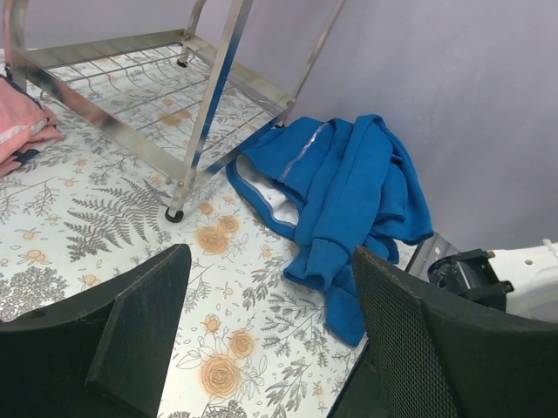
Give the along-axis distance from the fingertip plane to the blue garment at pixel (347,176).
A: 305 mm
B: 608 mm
A
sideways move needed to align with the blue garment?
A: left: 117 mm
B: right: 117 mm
B
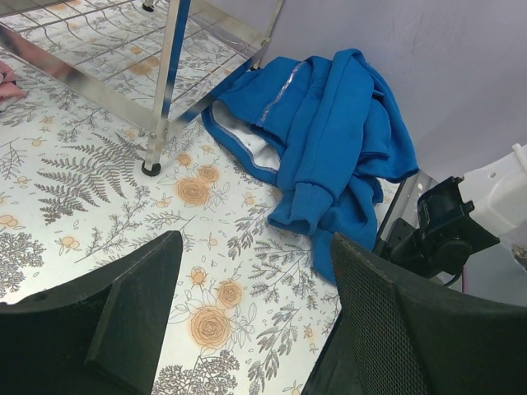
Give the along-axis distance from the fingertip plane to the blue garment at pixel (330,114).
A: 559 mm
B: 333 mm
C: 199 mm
B
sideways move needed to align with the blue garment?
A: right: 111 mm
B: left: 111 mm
A
